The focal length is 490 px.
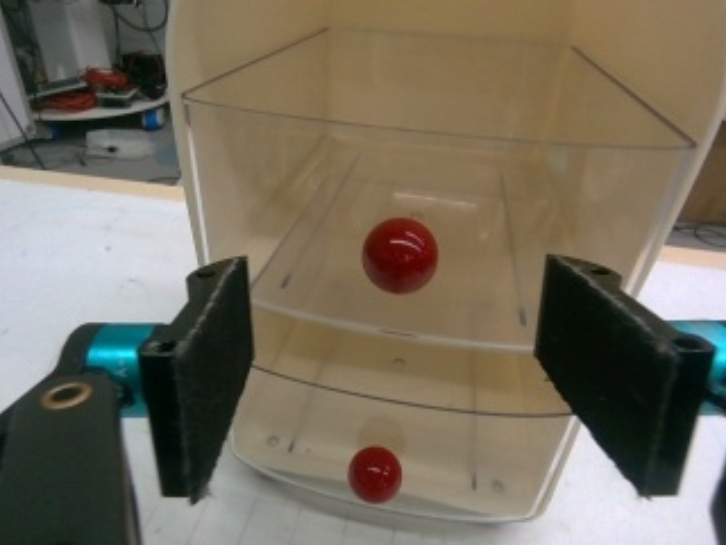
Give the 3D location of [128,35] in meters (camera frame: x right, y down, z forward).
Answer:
(-1.332, -1.344, 2.727)

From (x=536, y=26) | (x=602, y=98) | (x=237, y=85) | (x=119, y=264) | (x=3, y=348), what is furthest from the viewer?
(x=119, y=264)

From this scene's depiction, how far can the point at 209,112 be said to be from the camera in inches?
5.09

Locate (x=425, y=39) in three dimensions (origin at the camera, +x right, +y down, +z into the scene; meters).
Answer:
(0.031, -0.115, 0.243)

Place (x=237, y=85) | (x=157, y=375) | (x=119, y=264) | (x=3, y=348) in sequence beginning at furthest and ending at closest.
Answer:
(x=119, y=264), (x=3, y=348), (x=237, y=85), (x=157, y=375)

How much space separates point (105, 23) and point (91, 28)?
0.755 feet

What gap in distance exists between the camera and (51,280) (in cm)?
32.4

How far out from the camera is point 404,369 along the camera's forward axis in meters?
0.25

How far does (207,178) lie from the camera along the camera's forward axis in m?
0.14

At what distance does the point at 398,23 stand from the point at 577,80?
3.50 inches

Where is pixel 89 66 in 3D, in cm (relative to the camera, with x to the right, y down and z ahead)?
(-142.6, -107.0, 250.0)

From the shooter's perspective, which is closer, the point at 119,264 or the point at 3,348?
the point at 3,348

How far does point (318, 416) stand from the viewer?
165 millimetres

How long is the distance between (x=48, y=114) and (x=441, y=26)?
257.5 cm

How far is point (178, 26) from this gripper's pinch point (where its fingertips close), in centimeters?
8.2

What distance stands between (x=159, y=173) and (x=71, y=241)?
1867 mm

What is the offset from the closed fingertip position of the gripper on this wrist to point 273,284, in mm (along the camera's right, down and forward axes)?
(-32, -2, 41)

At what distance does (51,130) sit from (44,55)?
42.3 centimetres

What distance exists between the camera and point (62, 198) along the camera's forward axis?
17.00 inches

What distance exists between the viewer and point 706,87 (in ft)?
0.36

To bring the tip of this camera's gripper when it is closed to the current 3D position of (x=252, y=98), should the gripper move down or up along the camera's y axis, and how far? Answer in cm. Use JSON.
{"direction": "up", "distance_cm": 6.6}

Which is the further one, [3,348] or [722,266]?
[722,266]

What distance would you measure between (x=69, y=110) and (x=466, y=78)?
8.523ft

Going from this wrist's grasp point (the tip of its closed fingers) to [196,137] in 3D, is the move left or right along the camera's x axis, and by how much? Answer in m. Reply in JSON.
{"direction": "left", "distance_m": 0.048}

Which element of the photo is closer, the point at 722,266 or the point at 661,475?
the point at 661,475

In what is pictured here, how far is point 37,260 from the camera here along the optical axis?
0.34m

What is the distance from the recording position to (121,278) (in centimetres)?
33.2
